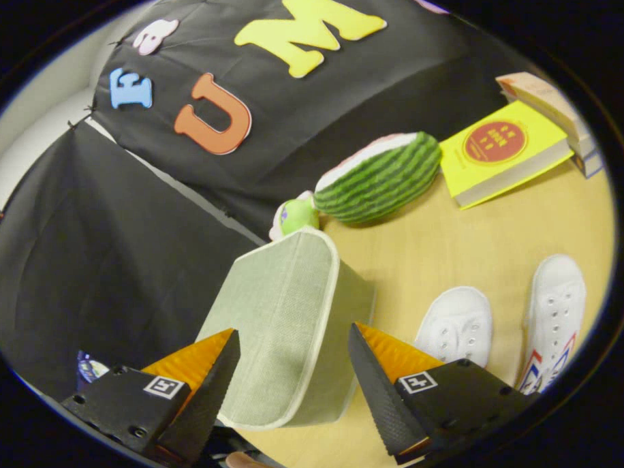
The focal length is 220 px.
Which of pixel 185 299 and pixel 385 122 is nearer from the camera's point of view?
pixel 385 122

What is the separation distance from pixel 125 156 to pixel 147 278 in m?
0.669

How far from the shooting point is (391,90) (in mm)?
412

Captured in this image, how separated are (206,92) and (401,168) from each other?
2.053 feet

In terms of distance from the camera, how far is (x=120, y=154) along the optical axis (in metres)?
0.655

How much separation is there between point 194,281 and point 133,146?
80.3 cm

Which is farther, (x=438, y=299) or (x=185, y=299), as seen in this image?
(x=185, y=299)

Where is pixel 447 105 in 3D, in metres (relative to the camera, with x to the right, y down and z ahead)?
(0.371, -0.390, 0.387)

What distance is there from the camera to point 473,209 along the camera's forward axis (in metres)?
0.288

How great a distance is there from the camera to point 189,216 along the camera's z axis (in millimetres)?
870

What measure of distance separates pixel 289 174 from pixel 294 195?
9.9 cm

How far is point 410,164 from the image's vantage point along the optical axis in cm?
34.1

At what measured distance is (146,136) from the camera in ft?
2.085

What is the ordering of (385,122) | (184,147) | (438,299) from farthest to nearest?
(184,147) → (385,122) → (438,299)

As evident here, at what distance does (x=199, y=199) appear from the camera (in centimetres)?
90.6

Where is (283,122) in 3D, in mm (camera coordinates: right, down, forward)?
(-74, -370, 556)

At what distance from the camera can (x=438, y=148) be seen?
1.150 feet

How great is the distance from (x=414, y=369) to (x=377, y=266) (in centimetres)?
31.1

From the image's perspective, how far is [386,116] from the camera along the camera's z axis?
476 millimetres

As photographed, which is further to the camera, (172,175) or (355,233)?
(172,175)

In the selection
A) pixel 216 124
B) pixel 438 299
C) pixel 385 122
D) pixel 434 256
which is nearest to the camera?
pixel 438 299

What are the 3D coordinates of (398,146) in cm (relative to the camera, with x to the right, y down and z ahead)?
(15.9, -18.2, 34.6)

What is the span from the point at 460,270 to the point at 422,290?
0.065 m
